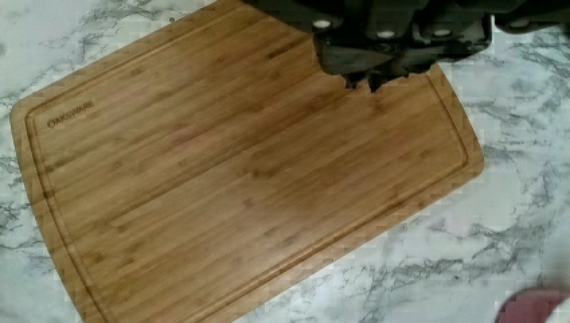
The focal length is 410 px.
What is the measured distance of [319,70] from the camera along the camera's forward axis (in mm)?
431

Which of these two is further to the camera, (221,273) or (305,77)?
(305,77)

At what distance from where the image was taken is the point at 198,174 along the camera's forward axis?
1.334 feet

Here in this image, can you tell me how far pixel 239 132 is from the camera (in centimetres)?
41.6

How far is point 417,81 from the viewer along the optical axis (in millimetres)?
428

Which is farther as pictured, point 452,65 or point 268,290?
point 452,65

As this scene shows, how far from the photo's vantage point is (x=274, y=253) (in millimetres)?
392

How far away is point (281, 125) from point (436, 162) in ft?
0.516

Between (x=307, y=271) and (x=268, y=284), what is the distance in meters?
0.038

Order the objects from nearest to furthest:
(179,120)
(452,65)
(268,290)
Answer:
(268,290)
(179,120)
(452,65)

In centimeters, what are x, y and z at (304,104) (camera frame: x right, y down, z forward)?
(1.3, -5.4, 42.2)

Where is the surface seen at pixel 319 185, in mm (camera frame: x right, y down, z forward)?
(27, 27, 405)

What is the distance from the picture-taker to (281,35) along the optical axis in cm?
44.0

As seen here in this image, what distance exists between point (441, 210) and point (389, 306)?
0.108 metres

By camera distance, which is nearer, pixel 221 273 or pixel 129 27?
pixel 221 273

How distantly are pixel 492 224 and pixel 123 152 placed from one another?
1.234 feet

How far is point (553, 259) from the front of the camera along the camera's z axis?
41.7cm

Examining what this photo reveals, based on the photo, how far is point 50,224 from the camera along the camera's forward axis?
398mm

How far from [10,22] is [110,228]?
264 mm

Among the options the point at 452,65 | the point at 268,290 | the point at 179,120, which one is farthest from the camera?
the point at 452,65

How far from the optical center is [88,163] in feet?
1.348

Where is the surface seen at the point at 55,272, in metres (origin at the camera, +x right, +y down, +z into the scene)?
(-0.227, 0.111, 0.401)

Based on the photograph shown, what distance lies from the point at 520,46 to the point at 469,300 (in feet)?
0.913
